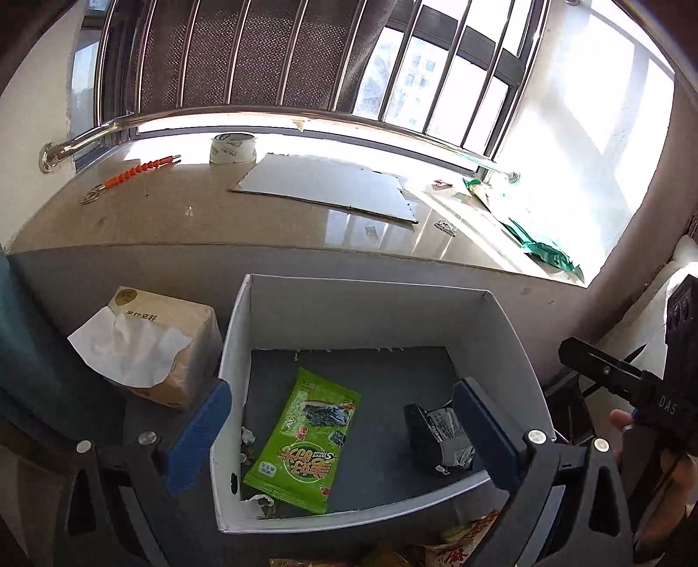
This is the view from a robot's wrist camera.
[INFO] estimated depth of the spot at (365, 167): 53.6 cm
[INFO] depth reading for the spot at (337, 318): 28.9 cm
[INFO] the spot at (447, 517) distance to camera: 20.9 cm
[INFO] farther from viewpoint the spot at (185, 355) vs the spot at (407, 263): the spot at (407, 263)
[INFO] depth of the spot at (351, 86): 49.6 cm
